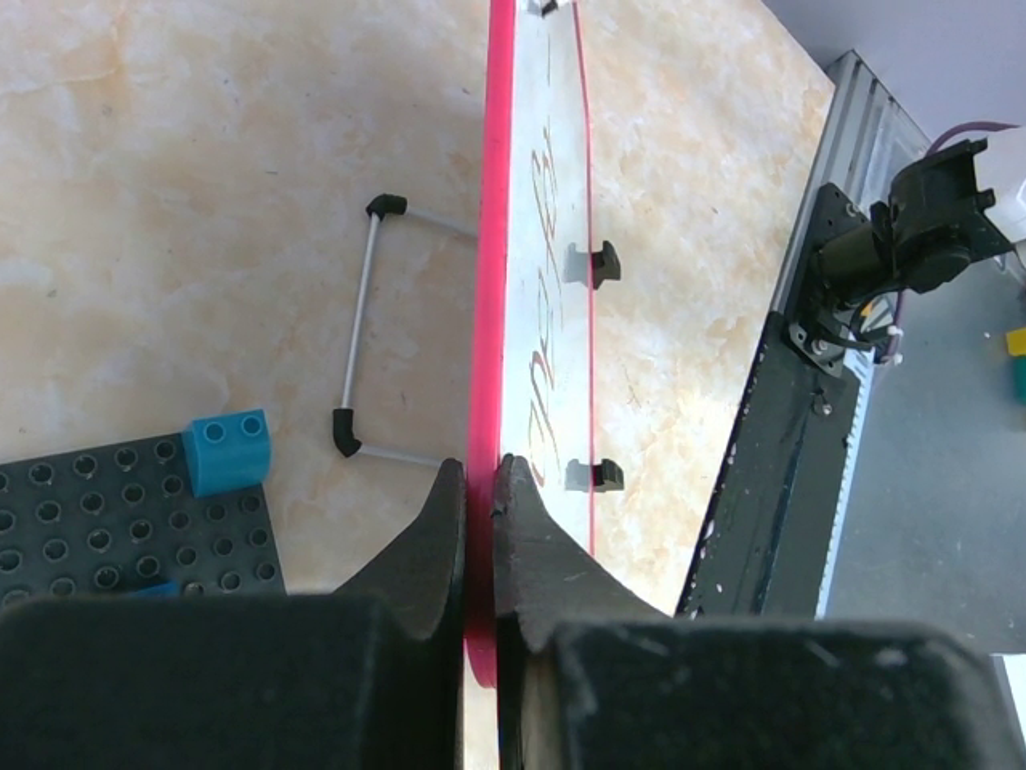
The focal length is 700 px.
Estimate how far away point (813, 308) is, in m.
0.594
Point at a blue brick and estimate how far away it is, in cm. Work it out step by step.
Pixel: (226, 440)
Edges: (188, 460), (270, 445)
Size in pixels = √((270 - 188)² + (460 - 445)²) = 83 px
Actual size ≈ 3.4 cm
Distance = focal length · actual size / size in pixels = 700 · 3.4 / 83 = 28.7 cm
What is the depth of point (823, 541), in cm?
53.8
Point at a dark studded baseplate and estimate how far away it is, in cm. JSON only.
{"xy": [80, 522], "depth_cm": 29.0}
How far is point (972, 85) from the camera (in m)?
0.745
